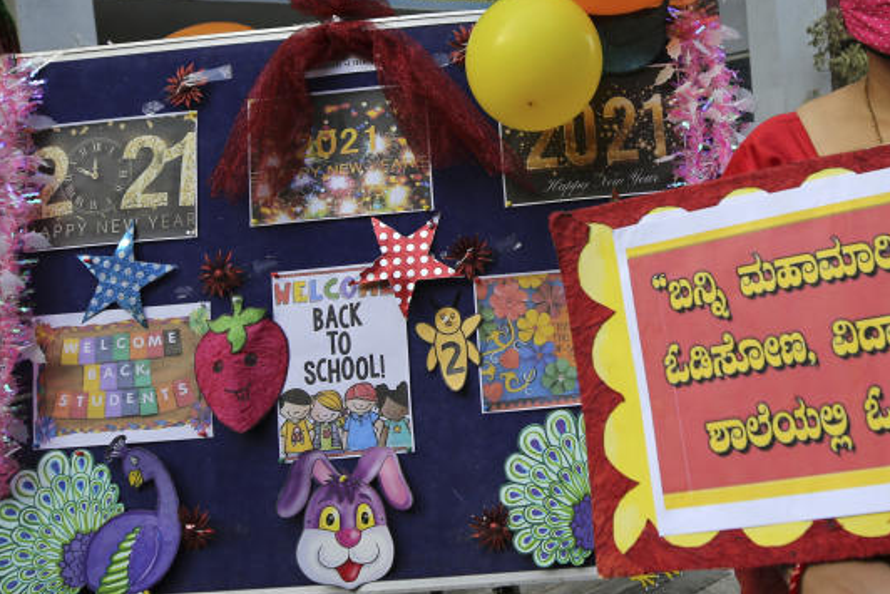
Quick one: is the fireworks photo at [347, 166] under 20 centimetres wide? nope
